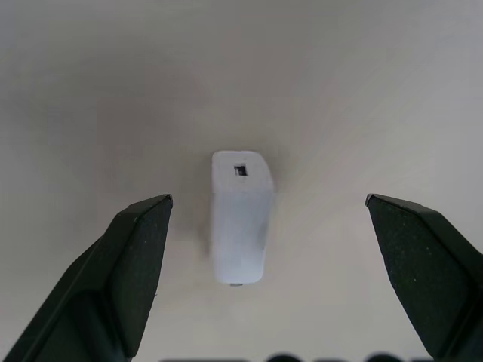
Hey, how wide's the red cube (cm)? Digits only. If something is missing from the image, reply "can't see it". can't see it
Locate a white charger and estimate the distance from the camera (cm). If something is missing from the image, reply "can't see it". (241, 218), 10.7 cm
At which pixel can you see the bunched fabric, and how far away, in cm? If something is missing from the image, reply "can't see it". can't see it
